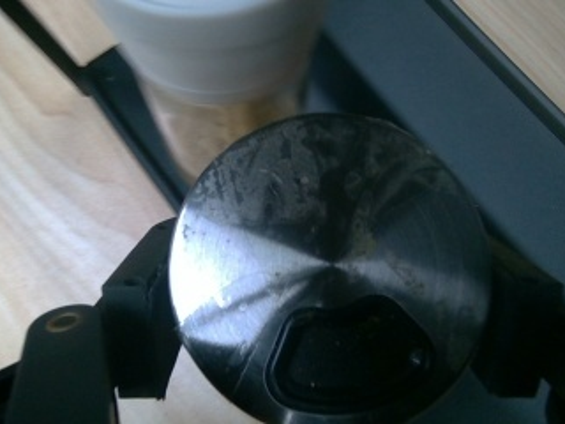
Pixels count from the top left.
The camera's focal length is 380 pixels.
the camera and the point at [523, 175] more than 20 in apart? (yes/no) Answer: No
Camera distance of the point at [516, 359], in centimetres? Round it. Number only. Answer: 7
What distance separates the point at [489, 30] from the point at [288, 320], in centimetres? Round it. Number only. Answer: 27
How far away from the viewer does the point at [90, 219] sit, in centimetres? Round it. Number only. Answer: 23
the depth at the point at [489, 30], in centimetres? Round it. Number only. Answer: 26
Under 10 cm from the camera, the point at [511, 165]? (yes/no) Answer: No
